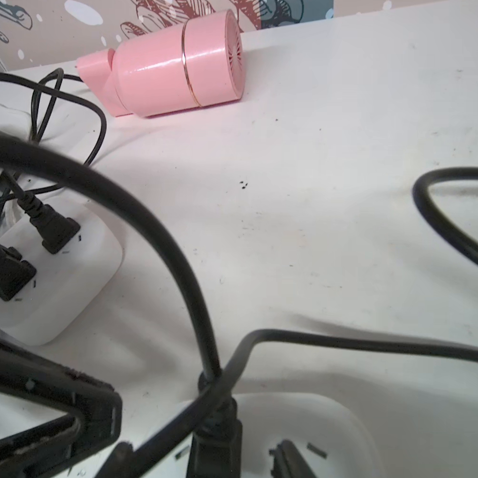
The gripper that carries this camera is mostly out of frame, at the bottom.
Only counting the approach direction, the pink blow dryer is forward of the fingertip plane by twenty-seven centimetres.
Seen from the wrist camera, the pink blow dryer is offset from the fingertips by three centimetres left.
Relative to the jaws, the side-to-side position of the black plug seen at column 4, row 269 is thirteen centimetres left.
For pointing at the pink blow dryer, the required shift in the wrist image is up.
